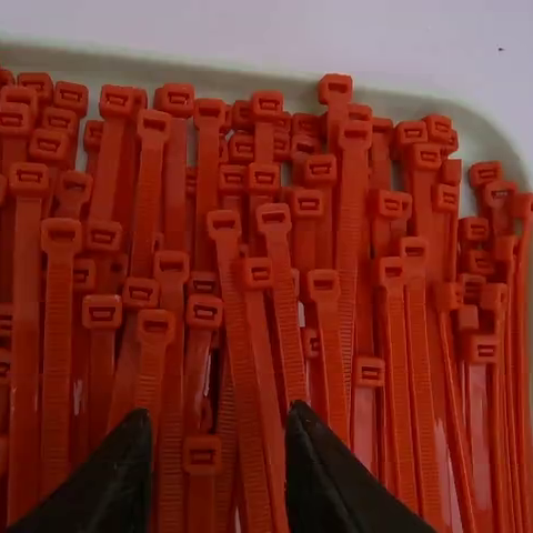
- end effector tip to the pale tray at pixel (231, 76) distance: 100 mm.
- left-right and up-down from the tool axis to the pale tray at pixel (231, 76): Right 4 mm / up 68 mm.
